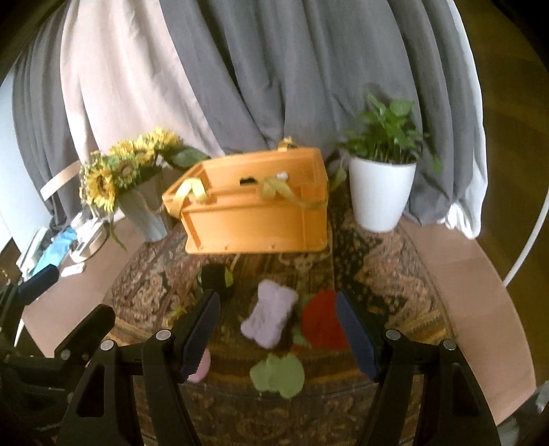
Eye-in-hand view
(1) Tell me which of the spot at pixel x=271, y=325 and the patterned cloth at pixel x=384, y=274 sits nearer to the lens.
Solution: the spot at pixel x=271, y=325
(2) Which is nearer in depth, the spot at pixel x=266, y=187 or the spot at pixel x=318, y=125?
Solution: the spot at pixel x=266, y=187
(3) How much distance separates the camera from the spot at pixel x=318, y=407?
Solution: approx. 0.182 m
(4) Please give distance of the patterned cloth at pixel x=384, y=274 from the spot at pixel x=174, y=98.
Solution: approx. 0.625 m
(5) How far does the spot at pixel x=174, y=98 lie from the point of view of this shot?
Solution: approx. 0.419 m
(6) depth from camera for the spot at pixel x=282, y=106
Solution: approx. 0.430 m
(7) Distance of the spot at pixel x=266, y=187 relative to the spot at pixel x=271, y=325?
Solution: approx. 0.189 m
(8) How far are the spot at pixel x=217, y=231 and the spot at pixel x=318, y=125 from each other?
Solution: approx. 0.313 m
